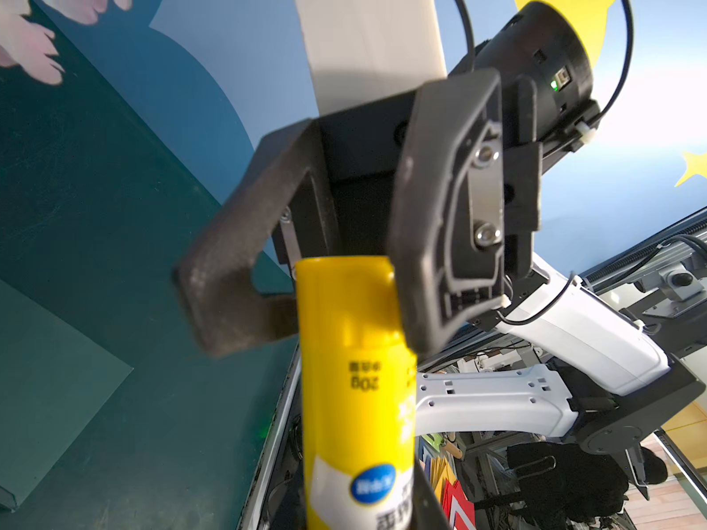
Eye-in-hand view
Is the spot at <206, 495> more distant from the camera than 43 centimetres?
Nope

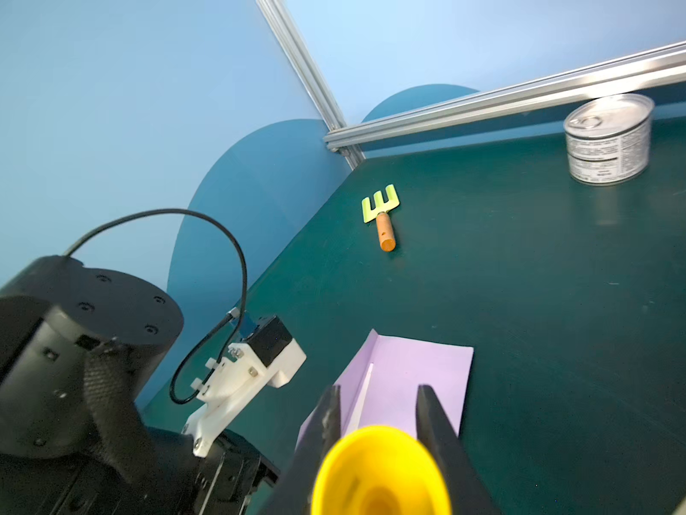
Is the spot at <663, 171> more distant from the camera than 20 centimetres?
Yep

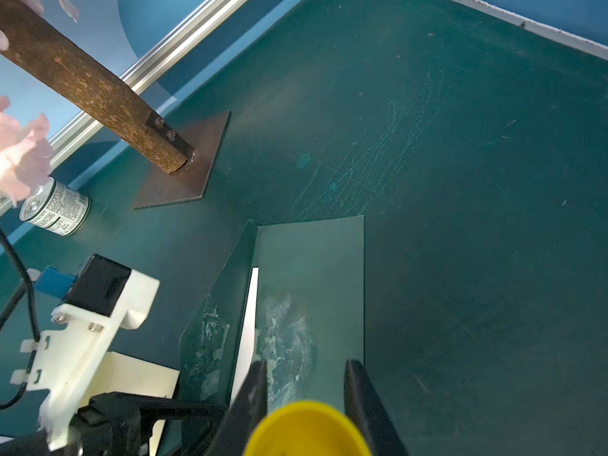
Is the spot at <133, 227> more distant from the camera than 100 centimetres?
Nope

